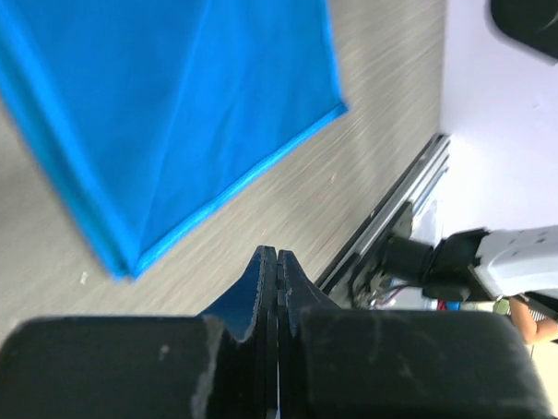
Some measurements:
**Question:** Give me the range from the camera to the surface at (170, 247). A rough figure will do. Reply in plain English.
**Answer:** The range from the camera to the surface at (170, 247) is 23cm.

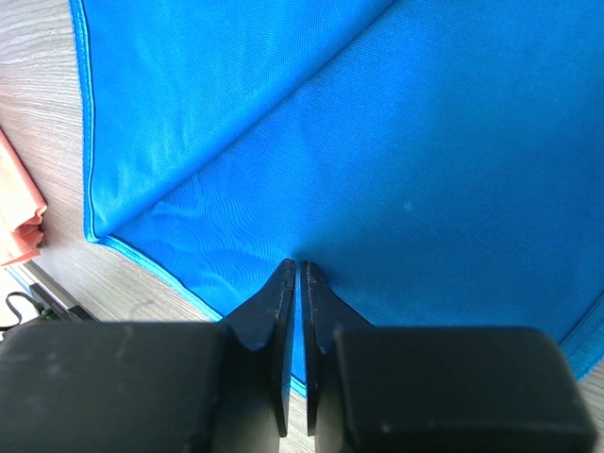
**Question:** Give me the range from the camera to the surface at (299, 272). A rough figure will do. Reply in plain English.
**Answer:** The range from the camera to the surface at (299, 272) is 15cm.

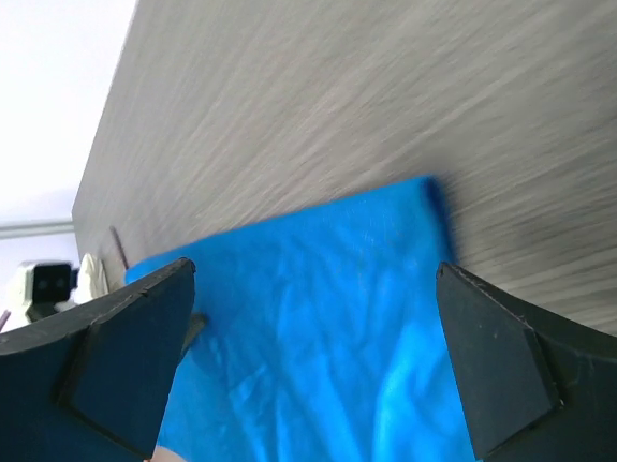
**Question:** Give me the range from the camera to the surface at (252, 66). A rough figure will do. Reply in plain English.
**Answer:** The range from the camera to the surface at (252, 66) is 29cm.

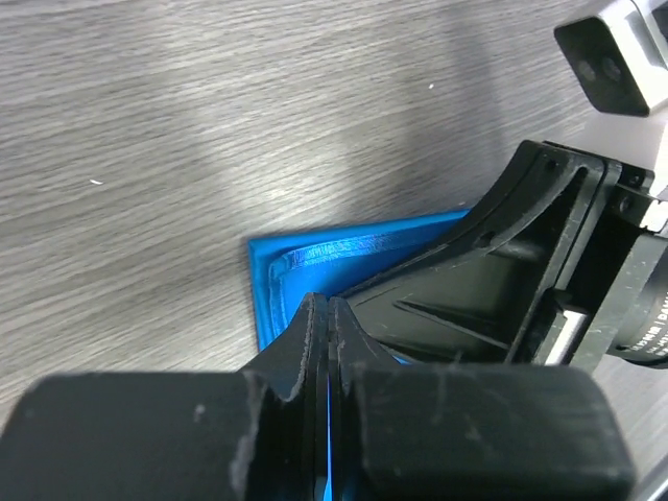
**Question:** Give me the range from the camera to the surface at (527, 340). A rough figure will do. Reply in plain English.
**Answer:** The range from the camera to the surface at (527, 340) is 15cm.

